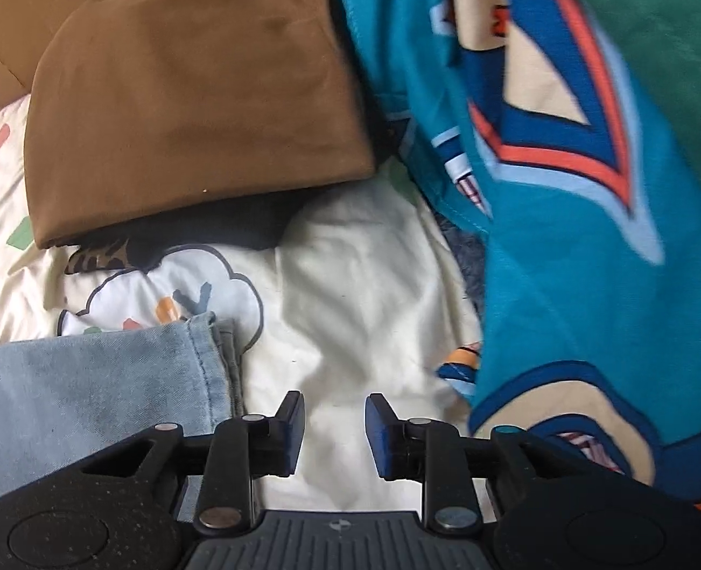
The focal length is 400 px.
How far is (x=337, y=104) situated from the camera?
26.1 centimetres

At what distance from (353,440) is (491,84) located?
21.4 cm

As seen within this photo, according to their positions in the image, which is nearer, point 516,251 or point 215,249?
point 516,251

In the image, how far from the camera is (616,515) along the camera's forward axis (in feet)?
0.154

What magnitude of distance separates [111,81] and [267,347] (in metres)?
0.246

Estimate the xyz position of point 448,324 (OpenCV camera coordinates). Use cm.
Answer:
(7.0, 2.7, 27.8)

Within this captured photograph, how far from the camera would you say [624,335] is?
12.1 centimetres

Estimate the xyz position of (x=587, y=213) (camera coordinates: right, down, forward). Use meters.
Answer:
(0.090, -0.028, 0.130)

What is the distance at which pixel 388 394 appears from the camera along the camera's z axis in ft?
0.804

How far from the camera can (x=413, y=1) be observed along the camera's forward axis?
0.640 ft

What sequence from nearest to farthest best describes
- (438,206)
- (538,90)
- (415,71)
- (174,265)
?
(538,90)
(415,71)
(174,265)
(438,206)

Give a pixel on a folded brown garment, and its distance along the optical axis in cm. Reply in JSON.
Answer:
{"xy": [185, 103], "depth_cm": 24.7}

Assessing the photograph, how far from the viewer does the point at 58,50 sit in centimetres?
24.8

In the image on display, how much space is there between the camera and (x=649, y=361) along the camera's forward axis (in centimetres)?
11.0

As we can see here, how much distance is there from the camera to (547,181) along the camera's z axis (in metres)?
0.143

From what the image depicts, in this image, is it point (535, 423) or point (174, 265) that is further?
point (174, 265)

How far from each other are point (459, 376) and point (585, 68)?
191 mm

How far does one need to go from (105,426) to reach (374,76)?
33.2 centimetres
